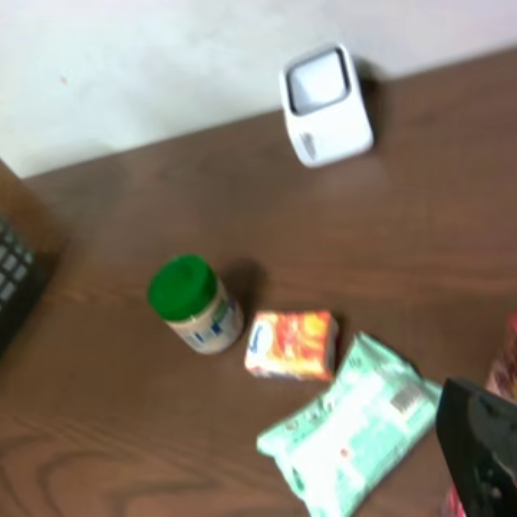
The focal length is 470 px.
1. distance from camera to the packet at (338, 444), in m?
0.32 metres
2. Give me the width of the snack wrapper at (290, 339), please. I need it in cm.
7 centimetres
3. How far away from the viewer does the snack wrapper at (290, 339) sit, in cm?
39 centimetres
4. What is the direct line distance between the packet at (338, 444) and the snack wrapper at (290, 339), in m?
0.10 metres
